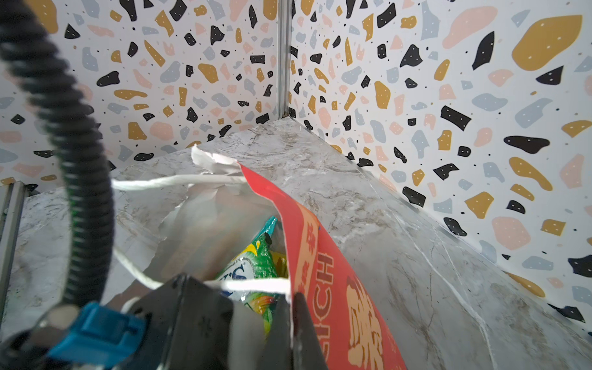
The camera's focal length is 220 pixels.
<question>At what distance from the camera does the point at (130, 172) appear (inches)? Roughly is fine.</question>
<answer>21 inches.</answer>
<question>Work out whether the point at (470, 309) or the point at (465, 259) is the more distant one.</question>
<answer>The point at (465, 259).</answer>
<question>am i right that the point at (308, 82) is further from camera than the point at (520, 287)</question>
<answer>Yep.</answer>
<question>Give me the range from the camera to the point at (517, 87). In inches, please. Roughly is fine.</question>
<answer>14 inches.</answer>
<question>The point at (380, 240) — depth (inches)? Roughly is fine.</question>
<answer>18 inches.</answer>
